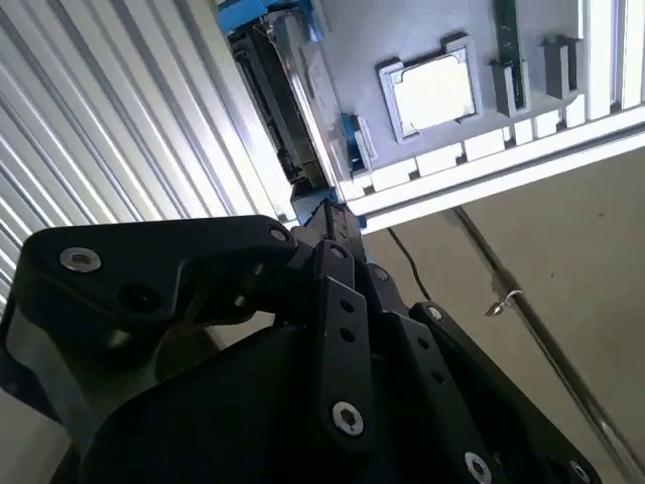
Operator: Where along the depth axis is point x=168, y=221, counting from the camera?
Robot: about 94 millimeters
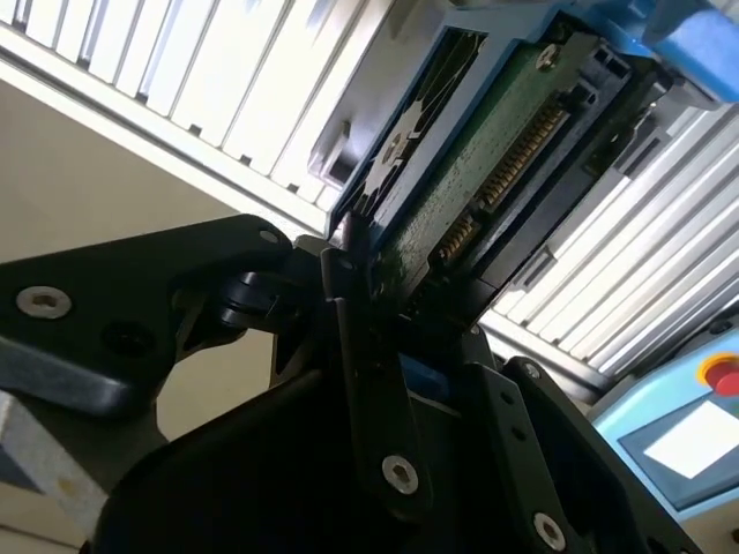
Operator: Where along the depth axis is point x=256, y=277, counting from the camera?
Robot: about 104 millimeters
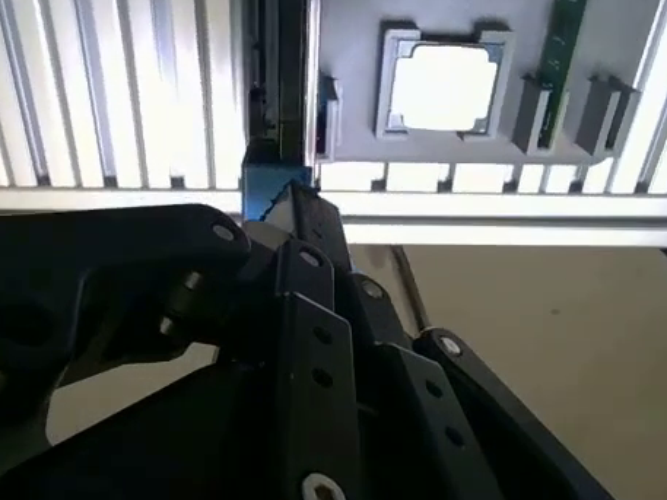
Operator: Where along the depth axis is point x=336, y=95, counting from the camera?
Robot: about 302 millimeters
